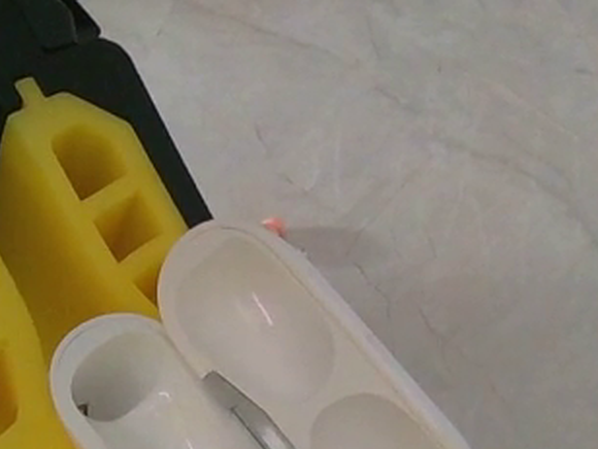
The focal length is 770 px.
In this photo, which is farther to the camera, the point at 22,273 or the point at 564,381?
the point at 564,381

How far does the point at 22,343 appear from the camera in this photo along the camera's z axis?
0.325 ft

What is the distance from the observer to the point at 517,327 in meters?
0.369

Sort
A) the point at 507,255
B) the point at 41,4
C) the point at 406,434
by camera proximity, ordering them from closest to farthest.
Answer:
the point at 406,434 < the point at 41,4 < the point at 507,255

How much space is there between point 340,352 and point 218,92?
0.390 m

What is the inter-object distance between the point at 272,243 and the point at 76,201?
0.030 m

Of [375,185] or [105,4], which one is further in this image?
[105,4]

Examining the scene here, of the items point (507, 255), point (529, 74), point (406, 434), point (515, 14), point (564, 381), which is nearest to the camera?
point (406, 434)

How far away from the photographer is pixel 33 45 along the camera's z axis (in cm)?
11.7

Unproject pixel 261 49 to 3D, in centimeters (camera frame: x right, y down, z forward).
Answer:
(-2.4, -11.0, 49.8)

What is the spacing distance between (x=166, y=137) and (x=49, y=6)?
0.086 ft

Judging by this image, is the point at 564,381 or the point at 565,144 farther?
the point at 565,144

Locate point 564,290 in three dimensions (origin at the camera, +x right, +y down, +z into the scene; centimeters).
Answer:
(13.4, 3.4, 38.2)

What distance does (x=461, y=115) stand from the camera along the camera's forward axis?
46.0cm

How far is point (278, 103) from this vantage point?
1.533 feet

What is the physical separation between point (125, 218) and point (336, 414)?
46 mm

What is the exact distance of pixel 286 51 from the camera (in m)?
0.497

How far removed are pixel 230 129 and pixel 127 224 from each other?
339mm

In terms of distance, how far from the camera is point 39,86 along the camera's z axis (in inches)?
4.53

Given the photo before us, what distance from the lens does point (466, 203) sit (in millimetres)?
418

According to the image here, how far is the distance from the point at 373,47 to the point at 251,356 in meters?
0.417

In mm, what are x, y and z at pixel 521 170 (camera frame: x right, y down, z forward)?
(125, -30, 432)

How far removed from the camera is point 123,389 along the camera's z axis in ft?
0.348
